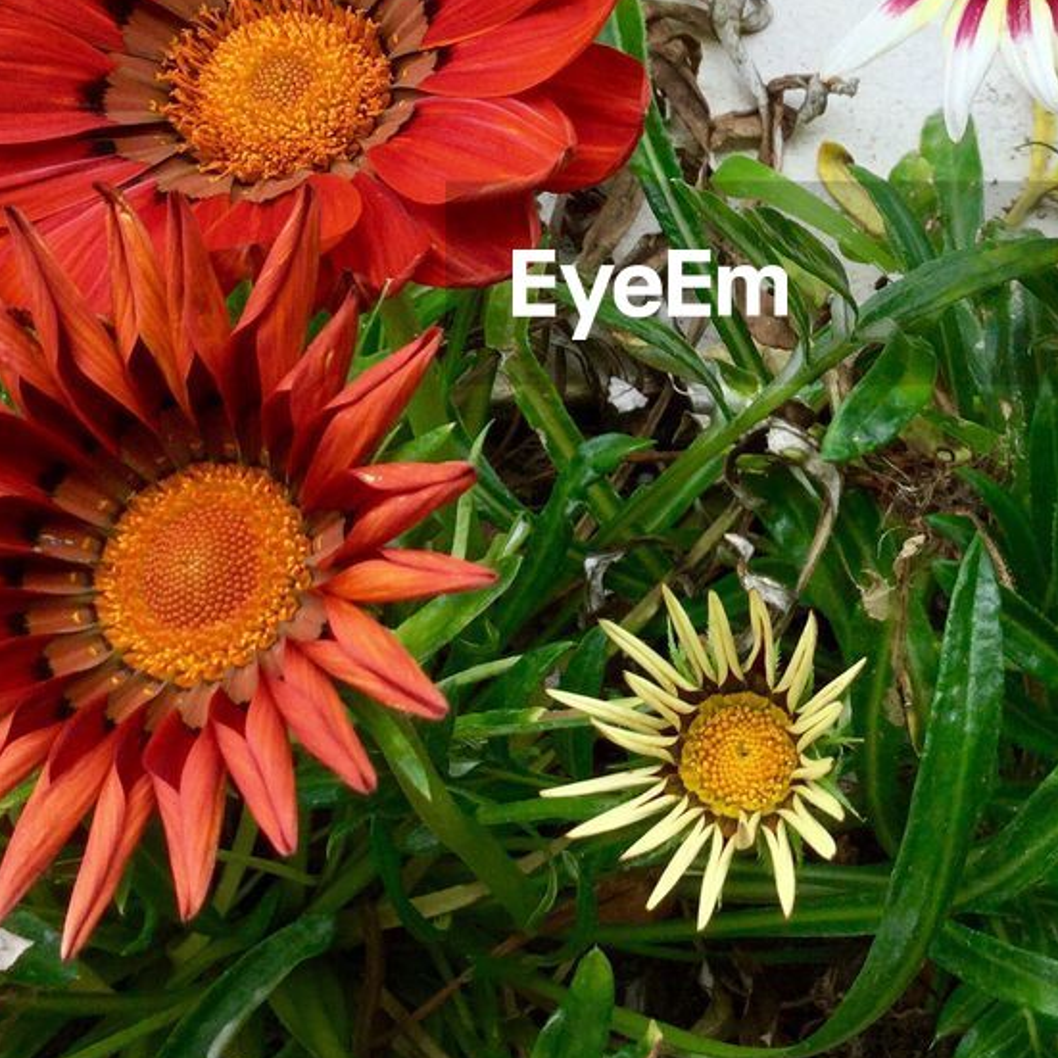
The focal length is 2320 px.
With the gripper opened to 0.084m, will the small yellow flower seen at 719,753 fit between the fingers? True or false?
True

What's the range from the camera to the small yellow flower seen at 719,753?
0.304m

